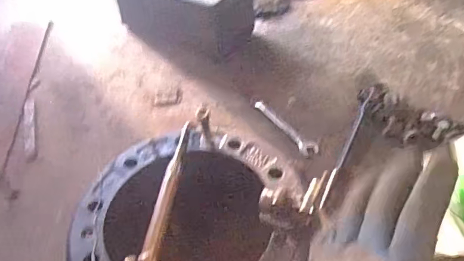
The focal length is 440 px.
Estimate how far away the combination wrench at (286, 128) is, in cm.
121.0
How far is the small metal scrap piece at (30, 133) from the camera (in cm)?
128.9
